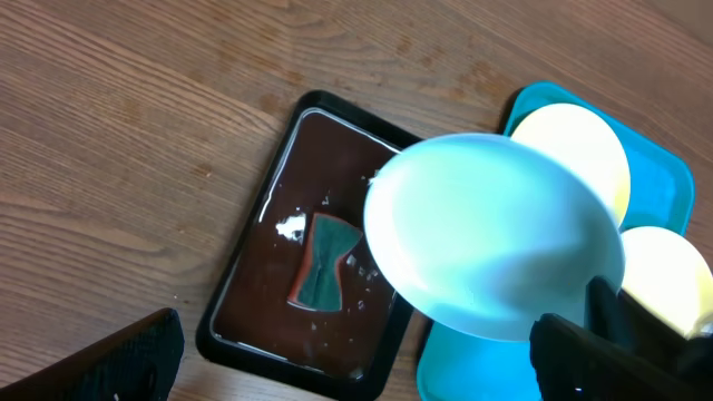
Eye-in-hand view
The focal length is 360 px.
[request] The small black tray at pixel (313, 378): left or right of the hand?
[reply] Left, judging by the image.
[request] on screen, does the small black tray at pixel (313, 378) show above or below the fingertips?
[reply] The small black tray at pixel (313, 378) appears below the fingertips in the photo.
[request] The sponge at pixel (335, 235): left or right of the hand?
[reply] Left, judging by the image.
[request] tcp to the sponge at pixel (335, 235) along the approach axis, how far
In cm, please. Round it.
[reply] I'd say 26cm.
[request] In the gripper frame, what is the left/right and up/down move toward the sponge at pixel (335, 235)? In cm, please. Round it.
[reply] Go 2cm to the left and 13cm down.
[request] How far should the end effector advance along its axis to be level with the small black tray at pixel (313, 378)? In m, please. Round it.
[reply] Around 0.18m to go.
